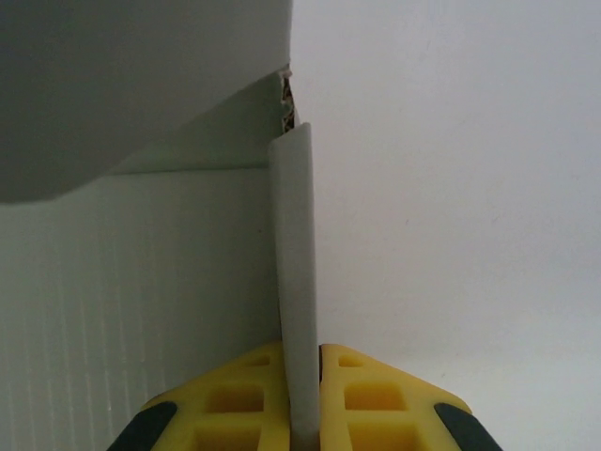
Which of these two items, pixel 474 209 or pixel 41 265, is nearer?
pixel 41 265

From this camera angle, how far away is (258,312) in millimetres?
108

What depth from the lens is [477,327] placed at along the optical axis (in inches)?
4.81

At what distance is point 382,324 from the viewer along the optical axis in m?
0.117

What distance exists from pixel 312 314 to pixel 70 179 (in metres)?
0.082

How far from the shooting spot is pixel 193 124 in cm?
10.5

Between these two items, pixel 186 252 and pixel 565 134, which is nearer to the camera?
pixel 186 252

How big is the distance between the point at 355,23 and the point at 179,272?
9.5 centimetres

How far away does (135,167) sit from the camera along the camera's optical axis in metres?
0.104

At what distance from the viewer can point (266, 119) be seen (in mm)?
108

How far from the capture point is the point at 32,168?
99mm

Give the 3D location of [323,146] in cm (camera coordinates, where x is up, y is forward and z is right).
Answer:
(2.5, 11.6, 0.7)

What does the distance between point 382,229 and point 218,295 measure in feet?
0.180

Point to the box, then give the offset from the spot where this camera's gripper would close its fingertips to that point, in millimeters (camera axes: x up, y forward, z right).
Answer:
(293, 264), offset (29, -35, -2)

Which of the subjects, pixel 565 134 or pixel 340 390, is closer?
pixel 340 390

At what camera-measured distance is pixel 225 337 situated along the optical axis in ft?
0.350

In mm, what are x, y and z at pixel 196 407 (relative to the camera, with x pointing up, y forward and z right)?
(-32, 63, -18)

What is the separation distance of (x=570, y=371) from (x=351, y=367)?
0.098 meters
